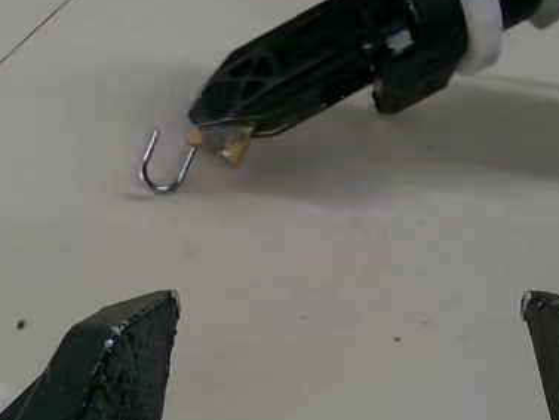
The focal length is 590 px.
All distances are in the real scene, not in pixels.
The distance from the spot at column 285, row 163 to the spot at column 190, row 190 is 4 centimetres.
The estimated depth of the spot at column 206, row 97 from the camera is 23 centimetres.
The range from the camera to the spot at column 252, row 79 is 22 centimetres.
